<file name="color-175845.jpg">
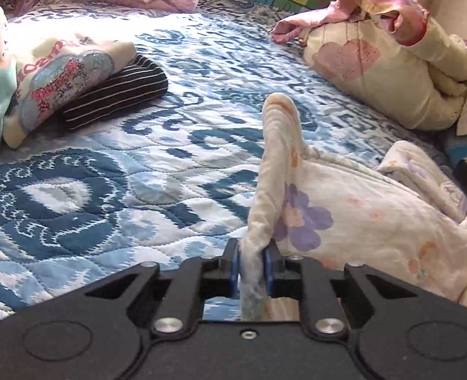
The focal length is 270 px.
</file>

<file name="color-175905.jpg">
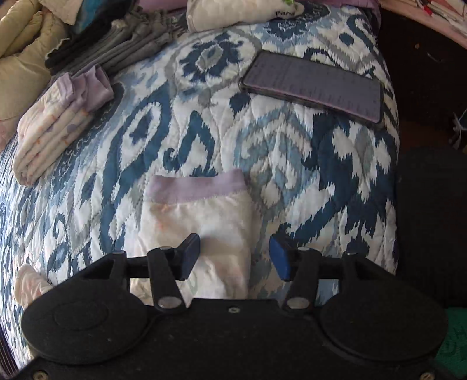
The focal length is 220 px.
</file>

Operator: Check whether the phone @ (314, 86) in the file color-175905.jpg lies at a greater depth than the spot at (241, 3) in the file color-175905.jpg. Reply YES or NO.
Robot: NO
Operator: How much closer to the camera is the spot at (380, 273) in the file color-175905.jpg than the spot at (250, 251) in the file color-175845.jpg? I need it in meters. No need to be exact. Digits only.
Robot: 0.06
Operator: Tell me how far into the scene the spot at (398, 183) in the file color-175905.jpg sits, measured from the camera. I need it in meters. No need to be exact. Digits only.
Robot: 0.16
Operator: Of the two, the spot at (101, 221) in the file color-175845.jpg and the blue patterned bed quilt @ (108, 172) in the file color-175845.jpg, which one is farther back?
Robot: blue patterned bed quilt @ (108, 172) in the file color-175845.jpg
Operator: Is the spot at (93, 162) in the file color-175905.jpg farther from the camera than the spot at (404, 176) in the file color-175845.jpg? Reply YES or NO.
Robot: NO
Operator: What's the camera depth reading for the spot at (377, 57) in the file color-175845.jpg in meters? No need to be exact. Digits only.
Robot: 0.63
